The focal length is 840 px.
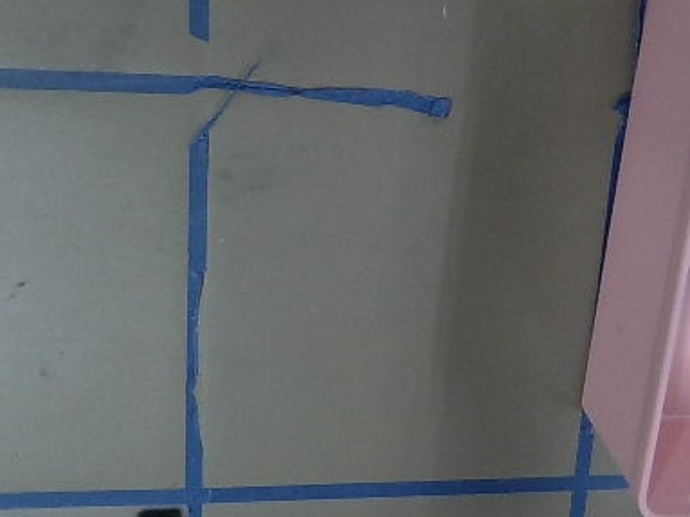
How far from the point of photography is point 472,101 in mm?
450

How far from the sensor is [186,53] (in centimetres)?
42.8

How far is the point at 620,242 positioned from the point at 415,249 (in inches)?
4.50

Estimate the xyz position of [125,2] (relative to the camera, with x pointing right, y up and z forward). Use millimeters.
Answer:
(-110, 129, 418)

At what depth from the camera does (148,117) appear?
43.5cm

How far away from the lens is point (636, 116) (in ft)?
1.48

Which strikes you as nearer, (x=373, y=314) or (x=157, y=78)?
(x=157, y=78)

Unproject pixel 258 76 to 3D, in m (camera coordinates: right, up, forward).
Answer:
(-0.045, 0.095, 0.435)

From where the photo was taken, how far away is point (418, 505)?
1.687 feet

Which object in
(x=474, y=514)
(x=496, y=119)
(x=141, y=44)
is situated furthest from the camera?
(x=474, y=514)

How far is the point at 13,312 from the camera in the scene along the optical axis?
45.6 centimetres

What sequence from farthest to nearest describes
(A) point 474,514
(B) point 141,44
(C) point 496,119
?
(A) point 474,514 → (C) point 496,119 → (B) point 141,44

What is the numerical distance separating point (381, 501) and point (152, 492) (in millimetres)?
135

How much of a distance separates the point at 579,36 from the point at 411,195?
0.12m

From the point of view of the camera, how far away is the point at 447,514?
0.52m

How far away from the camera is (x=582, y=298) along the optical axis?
489mm

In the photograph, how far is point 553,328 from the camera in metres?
0.49

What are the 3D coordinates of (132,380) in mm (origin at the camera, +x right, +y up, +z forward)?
(-118, -68, 473)

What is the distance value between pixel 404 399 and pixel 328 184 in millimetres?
136

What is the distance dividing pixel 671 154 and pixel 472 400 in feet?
0.61

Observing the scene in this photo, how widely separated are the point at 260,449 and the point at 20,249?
174mm

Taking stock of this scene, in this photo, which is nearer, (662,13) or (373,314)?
(662,13)

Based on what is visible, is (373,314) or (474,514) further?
(474,514)
